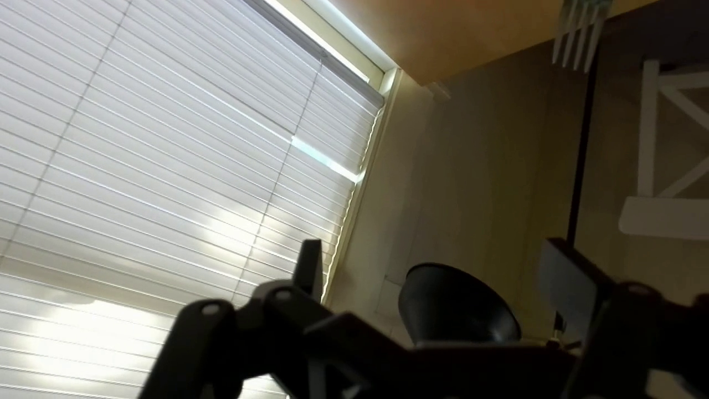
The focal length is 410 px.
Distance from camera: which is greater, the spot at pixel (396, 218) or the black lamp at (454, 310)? The spot at pixel (396, 218).
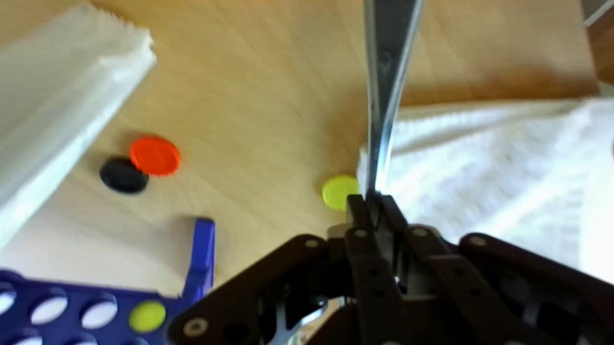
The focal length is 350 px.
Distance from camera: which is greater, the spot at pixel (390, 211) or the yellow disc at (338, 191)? The yellow disc at (338, 191).
